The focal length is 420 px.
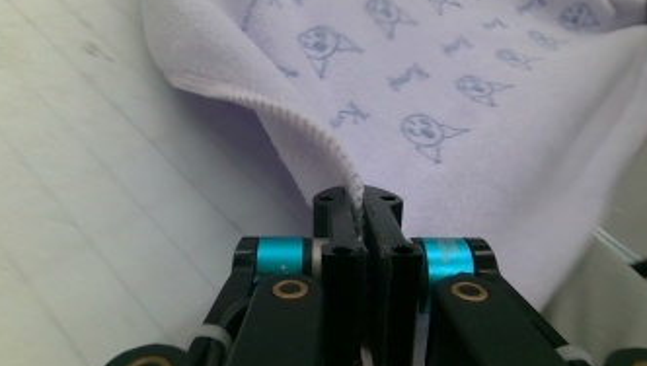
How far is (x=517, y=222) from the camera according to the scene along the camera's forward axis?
6.61 inches

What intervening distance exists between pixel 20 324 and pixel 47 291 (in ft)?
0.035

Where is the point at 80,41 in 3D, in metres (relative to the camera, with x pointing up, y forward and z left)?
(0.064, 0.192, 0.111)

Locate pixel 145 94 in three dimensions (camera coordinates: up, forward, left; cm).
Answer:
(3.8, 18.0, 7.6)

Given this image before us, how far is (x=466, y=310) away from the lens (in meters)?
0.065

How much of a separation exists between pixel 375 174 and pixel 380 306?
0.088 m

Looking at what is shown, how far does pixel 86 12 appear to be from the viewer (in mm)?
207

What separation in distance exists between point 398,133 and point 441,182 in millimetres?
30

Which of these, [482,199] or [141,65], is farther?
[141,65]

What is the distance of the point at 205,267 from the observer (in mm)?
135

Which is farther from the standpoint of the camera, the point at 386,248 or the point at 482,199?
the point at 482,199

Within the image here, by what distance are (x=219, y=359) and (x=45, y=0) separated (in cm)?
22.2

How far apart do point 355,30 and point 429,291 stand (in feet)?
0.555

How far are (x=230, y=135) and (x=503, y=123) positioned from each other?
0.398 feet

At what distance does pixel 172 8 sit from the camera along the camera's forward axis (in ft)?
0.542

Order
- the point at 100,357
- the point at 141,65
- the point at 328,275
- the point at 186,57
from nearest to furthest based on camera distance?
the point at 328,275 < the point at 100,357 < the point at 186,57 < the point at 141,65

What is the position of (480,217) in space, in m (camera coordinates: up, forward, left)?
(-0.013, 0.160, -0.059)

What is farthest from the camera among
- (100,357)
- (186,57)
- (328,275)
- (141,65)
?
(141,65)

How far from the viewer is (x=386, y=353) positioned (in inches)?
3.13

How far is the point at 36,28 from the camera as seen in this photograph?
19.1 cm

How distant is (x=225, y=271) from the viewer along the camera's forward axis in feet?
0.445

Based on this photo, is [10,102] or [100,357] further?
[10,102]

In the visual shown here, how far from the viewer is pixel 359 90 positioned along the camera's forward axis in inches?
7.63
